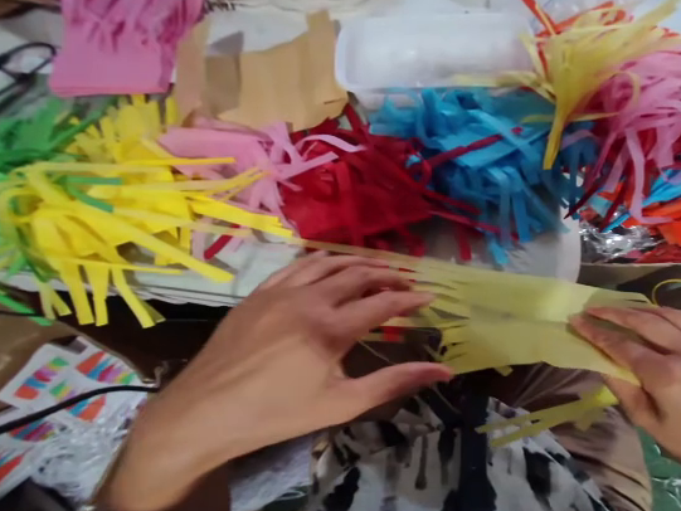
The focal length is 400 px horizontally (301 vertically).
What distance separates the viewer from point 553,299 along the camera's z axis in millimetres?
309

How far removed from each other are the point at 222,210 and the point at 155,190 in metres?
0.066

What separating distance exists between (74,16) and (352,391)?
66.7 centimetres

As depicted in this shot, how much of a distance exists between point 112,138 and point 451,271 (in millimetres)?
421

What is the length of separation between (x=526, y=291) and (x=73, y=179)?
1.439 ft

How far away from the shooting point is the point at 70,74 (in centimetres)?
53.5

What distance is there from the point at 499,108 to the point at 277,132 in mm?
219

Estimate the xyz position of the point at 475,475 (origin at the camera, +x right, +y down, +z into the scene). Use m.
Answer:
(0.136, 0.296, 0.378)

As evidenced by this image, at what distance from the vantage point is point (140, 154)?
431mm

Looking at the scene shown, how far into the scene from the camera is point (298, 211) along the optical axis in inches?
15.18

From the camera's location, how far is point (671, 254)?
80.9 cm

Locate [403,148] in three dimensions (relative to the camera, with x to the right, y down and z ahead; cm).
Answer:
(5.7, -12.7, 35.1)

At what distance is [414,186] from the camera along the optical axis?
0.333 m

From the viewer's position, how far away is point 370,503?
1.183 ft

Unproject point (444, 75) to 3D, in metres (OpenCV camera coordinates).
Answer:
(0.116, -0.265, 0.427)

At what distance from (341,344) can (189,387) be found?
0.075 metres

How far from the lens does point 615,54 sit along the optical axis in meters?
0.274

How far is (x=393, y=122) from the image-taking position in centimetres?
36.3
